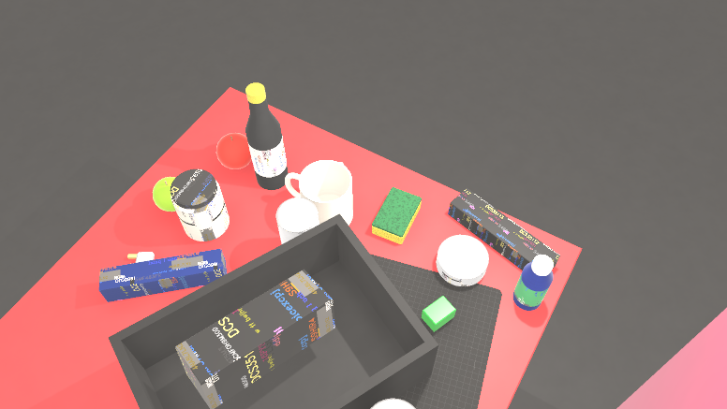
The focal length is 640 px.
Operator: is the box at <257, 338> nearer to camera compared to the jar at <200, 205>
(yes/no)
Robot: yes
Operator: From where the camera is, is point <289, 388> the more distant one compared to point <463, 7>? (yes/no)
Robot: no
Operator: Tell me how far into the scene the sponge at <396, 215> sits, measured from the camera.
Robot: 1106 mm
